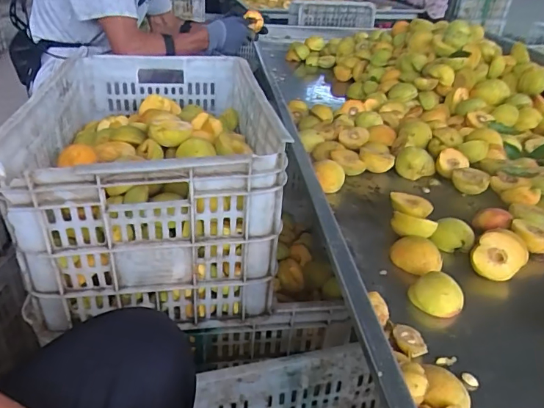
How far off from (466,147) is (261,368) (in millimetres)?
582

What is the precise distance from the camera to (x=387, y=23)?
8.730 ft

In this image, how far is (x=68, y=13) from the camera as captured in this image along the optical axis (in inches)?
42.96

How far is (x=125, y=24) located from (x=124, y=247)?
0.719m

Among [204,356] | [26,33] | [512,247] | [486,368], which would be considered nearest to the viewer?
[486,368]

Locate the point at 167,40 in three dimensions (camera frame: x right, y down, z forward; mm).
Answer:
(-271, -421, 1123)

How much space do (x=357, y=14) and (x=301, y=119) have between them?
1.467m

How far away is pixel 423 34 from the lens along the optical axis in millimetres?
1265

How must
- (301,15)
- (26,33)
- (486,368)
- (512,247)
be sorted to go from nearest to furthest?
1. (486,368)
2. (512,247)
3. (26,33)
4. (301,15)

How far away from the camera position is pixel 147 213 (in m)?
0.535

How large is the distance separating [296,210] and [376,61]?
596 mm

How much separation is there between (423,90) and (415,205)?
529 millimetres

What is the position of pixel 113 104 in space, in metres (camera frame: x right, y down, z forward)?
(-0.357, -0.224, 0.976)

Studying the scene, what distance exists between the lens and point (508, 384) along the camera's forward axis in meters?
0.444

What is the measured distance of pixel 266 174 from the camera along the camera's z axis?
54.6 centimetres

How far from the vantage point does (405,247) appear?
606 millimetres

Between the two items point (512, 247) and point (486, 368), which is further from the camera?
point (512, 247)

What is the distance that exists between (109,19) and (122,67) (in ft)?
0.624

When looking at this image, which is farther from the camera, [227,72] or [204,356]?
[227,72]

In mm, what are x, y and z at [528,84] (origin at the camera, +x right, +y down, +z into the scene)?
(609, -285, 1065)

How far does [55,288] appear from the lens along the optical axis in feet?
1.877

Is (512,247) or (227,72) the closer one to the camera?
(512,247)

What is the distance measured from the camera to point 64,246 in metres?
0.537
